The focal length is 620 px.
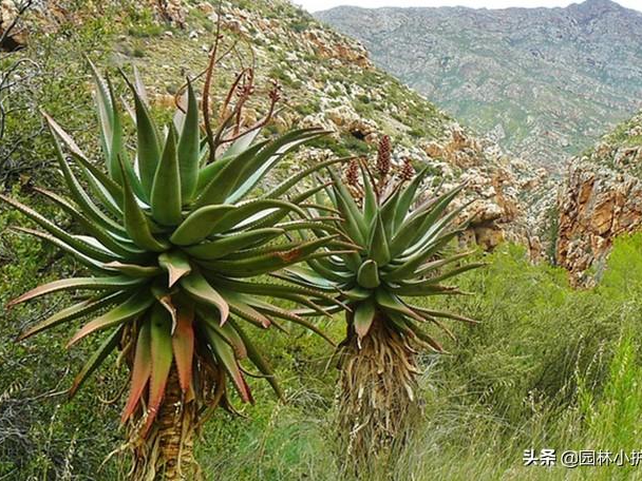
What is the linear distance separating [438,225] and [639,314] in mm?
3824

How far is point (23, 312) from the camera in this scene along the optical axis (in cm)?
418

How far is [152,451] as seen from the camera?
8.86 ft

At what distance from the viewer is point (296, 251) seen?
104 inches

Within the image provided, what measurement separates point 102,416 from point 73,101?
3.47 m

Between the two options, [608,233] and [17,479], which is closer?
[17,479]

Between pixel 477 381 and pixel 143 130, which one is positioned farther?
pixel 477 381

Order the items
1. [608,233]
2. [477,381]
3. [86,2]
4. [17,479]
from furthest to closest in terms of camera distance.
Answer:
[608,233] → [86,2] → [477,381] → [17,479]

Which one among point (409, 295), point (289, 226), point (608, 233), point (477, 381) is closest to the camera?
point (289, 226)

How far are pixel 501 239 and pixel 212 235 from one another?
88.3 ft

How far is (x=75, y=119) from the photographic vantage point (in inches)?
238

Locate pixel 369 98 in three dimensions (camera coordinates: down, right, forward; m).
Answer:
(-8.38, 2.83, 36.49)

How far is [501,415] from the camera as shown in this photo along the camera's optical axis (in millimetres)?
5831

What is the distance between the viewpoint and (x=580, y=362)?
258 inches

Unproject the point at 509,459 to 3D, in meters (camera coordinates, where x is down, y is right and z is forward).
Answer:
(1.46, 1.26, 4.13)

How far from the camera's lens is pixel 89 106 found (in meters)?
6.34

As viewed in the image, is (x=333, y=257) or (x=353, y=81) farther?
(x=353, y=81)

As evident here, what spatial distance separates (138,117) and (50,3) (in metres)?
6.72

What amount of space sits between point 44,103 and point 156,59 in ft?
62.3

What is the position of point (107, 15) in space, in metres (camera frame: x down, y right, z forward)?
(-2.76, -2.61, 7.58)

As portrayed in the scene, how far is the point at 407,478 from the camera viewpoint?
11.7 feet

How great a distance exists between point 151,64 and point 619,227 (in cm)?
2270

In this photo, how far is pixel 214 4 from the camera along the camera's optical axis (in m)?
33.3
